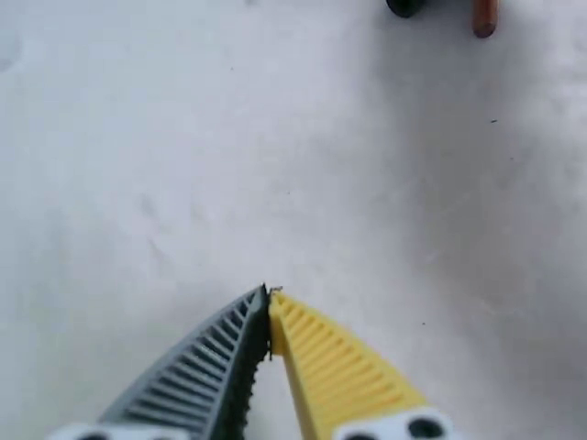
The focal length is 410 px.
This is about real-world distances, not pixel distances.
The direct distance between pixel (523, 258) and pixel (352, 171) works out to 7.2 centimeters.
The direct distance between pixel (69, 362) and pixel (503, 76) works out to 21.4 centimeters.
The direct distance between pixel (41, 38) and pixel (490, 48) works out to 24.2 centimeters.
